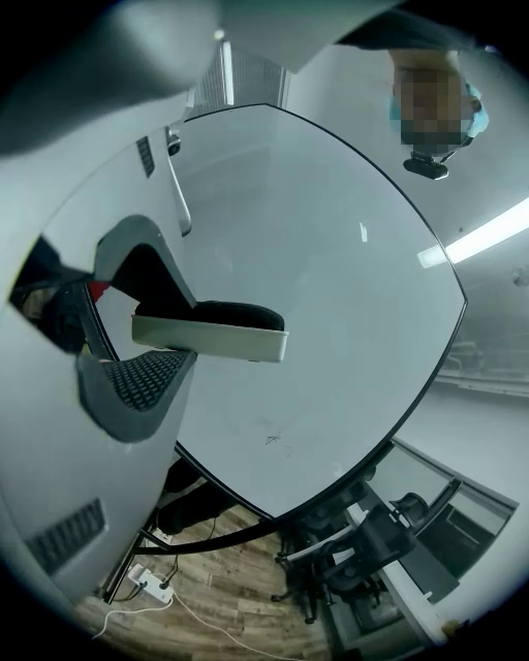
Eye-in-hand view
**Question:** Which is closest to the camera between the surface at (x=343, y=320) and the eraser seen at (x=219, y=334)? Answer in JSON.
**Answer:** {"value": "eraser seen at (x=219, y=334)"}

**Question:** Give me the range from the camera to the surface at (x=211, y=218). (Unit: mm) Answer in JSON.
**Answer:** {"value_mm": 247}

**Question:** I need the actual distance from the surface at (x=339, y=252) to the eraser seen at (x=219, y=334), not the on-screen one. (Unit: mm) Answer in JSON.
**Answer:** {"value_mm": 280}

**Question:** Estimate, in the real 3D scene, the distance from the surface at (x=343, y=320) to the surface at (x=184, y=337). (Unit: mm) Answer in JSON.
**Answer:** {"value_mm": 245}

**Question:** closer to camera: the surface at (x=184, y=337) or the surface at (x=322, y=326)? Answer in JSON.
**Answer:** {"value": "surface at (x=184, y=337)"}

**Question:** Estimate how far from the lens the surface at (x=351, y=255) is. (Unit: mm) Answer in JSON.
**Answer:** {"value_mm": 266}

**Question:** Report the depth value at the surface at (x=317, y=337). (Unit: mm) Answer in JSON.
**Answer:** {"value_mm": 249}

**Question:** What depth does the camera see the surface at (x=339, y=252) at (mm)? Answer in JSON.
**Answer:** {"value_mm": 264}

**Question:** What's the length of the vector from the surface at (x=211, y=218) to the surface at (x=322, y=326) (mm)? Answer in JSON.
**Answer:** {"value_mm": 284}

